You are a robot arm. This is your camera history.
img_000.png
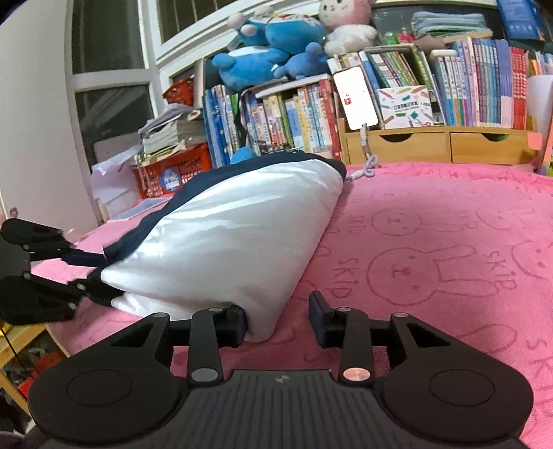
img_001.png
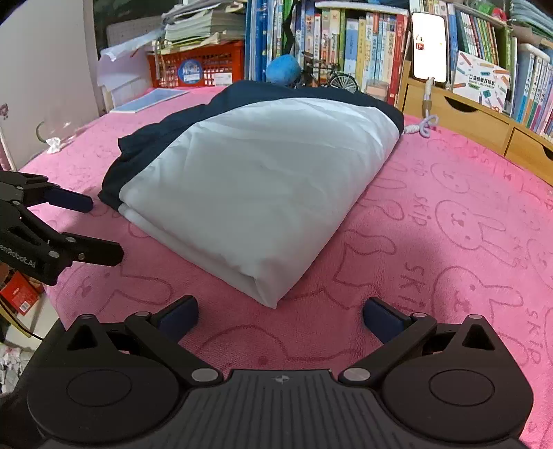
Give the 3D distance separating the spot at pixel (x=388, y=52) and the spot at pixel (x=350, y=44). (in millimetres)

85

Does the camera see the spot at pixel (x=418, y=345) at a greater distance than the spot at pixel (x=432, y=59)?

No

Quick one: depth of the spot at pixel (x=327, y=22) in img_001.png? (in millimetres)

404

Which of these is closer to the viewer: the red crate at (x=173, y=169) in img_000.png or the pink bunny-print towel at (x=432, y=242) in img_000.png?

pink bunny-print towel

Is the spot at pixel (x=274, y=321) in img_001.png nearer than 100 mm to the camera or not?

No

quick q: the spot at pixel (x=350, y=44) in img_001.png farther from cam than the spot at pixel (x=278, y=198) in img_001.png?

Yes

